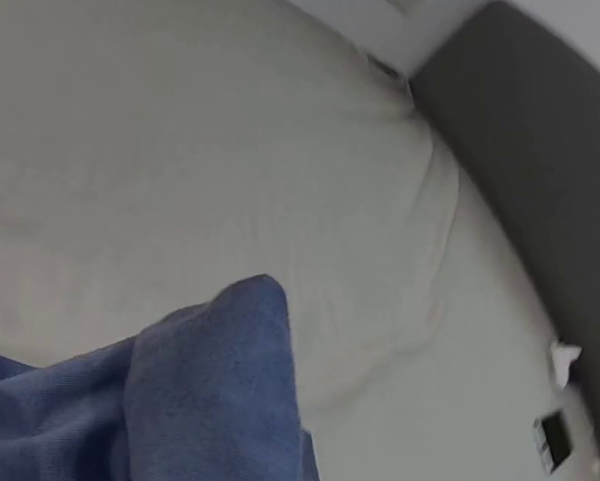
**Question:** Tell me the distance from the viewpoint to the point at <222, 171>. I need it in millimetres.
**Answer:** 347 mm

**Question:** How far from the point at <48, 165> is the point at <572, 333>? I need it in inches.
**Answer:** 38.8 in

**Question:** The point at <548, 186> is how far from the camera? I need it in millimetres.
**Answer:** 967 mm

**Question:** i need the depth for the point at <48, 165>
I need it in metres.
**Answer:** 0.228 m

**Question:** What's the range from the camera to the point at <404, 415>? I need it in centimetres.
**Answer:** 31.3 cm

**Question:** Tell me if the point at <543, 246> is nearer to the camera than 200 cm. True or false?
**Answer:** True

